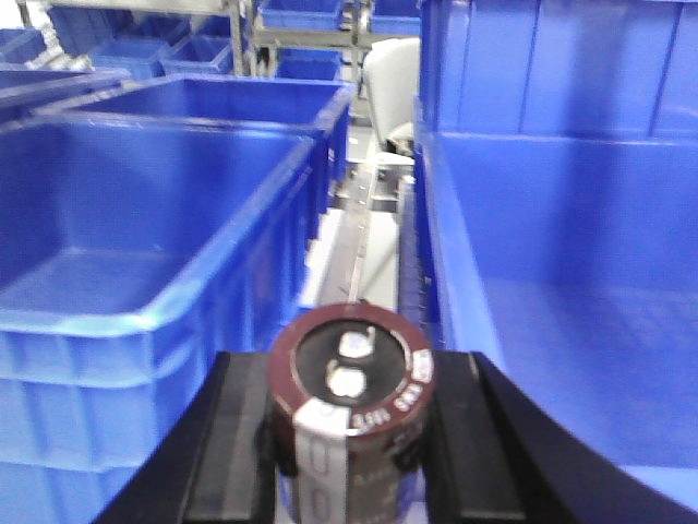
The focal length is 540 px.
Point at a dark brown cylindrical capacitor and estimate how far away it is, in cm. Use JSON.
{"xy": [350, 366], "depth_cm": 9.4}
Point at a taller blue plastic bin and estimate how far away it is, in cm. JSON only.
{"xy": [558, 128], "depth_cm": 55.7}
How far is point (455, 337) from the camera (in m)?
0.222
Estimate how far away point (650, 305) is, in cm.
55.5
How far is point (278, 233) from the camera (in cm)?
44.8
